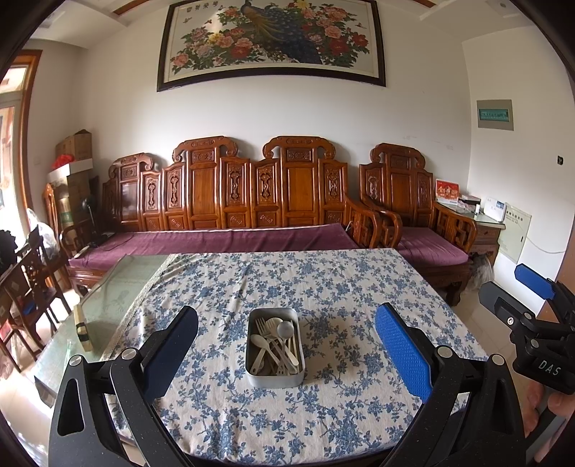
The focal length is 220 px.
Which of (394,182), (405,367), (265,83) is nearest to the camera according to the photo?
(405,367)

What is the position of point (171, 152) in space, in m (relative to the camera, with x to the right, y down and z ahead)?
(-0.906, -0.724, 1.459)

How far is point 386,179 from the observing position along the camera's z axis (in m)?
1.53

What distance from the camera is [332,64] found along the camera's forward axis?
1.22 metres

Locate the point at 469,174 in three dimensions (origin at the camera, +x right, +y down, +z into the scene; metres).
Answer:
(1.811, -0.696, 1.563)

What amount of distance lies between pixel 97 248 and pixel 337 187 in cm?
188.1

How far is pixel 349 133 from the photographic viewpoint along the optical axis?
146.9cm

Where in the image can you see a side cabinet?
(485,230)

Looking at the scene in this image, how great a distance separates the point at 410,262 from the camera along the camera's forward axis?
1.08 meters

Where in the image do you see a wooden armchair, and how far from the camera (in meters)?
(413,208), 1.575 meters

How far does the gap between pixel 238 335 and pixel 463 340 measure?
64.5 centimetres

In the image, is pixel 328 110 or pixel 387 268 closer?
pixel 387 268

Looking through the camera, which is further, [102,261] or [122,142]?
[122,142]

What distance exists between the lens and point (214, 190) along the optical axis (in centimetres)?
151.2

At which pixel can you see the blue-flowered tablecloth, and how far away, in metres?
(323, 287), 0.728 metres

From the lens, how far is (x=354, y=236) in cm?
135.8

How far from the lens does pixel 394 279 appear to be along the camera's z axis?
0.76 metres

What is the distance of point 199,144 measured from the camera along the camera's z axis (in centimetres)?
142.2

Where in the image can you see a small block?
(83, 331)

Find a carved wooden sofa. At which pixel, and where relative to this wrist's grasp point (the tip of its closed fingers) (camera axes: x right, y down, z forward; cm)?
(252,201), offset (-25.0, -33.9, 140.6)

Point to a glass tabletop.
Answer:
(115, 287)

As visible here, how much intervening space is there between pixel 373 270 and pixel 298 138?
3.584ft

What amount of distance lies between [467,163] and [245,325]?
7.655 ft
